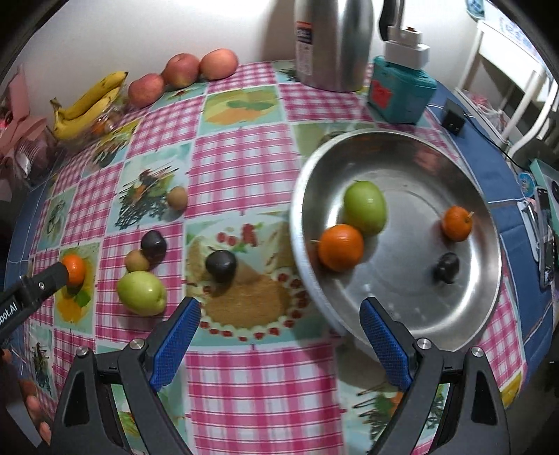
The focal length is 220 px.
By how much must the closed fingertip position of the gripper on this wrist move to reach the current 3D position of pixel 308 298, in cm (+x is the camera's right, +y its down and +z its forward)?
(2.3, 0.9, 3.4)

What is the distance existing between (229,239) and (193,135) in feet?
0.54

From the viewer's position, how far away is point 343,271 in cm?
16.8

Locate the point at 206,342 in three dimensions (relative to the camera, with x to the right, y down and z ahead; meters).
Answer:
(-0.059, 0.082, 0.153)

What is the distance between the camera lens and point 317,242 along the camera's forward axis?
0.547 feet

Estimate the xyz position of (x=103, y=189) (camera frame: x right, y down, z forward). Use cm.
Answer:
(-25.2, -7.4, 22.5)

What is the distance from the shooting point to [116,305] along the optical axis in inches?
6.53

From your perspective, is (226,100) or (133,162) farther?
(226,100)

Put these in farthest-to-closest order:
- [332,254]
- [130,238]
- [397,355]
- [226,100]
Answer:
1. [226,100]
2. [130,238]
3. [332,254]
4. [397,355]

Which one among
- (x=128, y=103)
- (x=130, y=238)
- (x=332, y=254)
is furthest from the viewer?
(x=128, y=103)

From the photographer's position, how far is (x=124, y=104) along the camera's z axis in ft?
0.95

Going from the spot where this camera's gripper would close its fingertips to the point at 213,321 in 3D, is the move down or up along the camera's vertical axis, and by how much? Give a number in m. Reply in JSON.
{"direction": "down", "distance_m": 0.029}

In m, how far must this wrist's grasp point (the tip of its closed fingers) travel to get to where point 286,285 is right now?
0.04

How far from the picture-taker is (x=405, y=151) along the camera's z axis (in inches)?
7.66

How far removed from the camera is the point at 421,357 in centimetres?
5.9

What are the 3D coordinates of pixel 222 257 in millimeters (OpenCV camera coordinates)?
(-43, 13, 161)

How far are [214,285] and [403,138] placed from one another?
0.24 meters

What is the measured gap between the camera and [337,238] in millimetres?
148

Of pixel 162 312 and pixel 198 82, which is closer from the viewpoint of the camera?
pixel 162 312

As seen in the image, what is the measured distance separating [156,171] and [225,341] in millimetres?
212

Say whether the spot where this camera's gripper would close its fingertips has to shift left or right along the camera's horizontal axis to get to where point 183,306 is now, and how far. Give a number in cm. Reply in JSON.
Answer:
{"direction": "left", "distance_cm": 4.9}

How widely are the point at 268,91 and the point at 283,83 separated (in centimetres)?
4.3

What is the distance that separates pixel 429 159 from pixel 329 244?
170 millimetres

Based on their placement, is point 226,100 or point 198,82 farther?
point 198,82

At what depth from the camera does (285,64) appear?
32.2 centimetres

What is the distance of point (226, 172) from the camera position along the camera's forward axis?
0.21m

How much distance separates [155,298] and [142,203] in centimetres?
12.6
